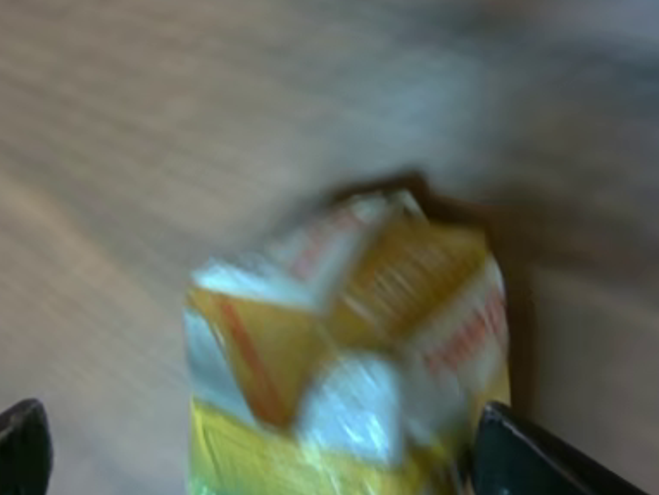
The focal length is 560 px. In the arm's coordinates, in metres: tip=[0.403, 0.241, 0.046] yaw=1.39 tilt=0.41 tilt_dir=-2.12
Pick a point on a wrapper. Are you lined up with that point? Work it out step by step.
Wrapper: at (345, 321)
Spot straight below the gripper: (257, 432)
Gap right in the image ≈ 0.013 m
Gap up in the image ≈ 0.020 m
Image right, in the arm's axes = (cos(yaw), sin(yaw)) = (cos(1.39), sin(1.39)) = (0.180, 0.984)
Image up, in the arm's axes = (-sin(yaw), cos(yaw)) = (-0.984, 0.180)
Move = gap right · image right + gap up · image up = 0.013 · (0.180, 0.984) + 0.020 · (-0.984, 0.180) = (-0.017, 0.016) m
New position = tip + move = (0.403, 0.241) + (-0.017, 0.016) = (0.386, 0.257) m
Distance to move = √((-0.017)² + 0.016²) = 0.023 m
Lined up (within 0.02 m)? 0.023 ≥ 0.02, so no
